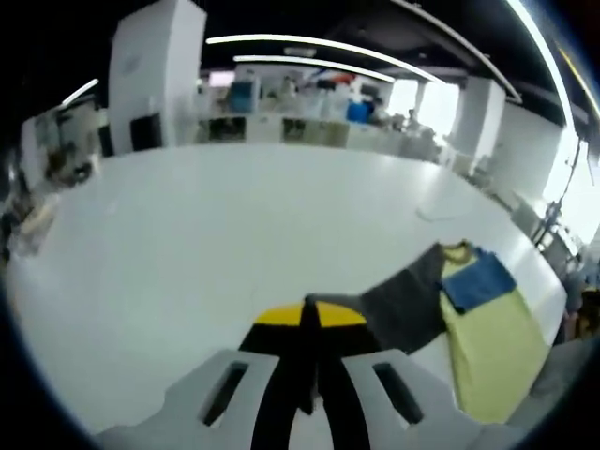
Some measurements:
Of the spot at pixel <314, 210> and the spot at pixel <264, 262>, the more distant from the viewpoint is the spot at pixel <314, 210>.
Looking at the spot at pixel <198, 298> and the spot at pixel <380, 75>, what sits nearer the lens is the spot at pixel <198, 298>.
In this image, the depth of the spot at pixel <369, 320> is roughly 25 centimeters.
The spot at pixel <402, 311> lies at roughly 26 centimeters from the camera.
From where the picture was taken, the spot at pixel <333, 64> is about 471 centimeters away.
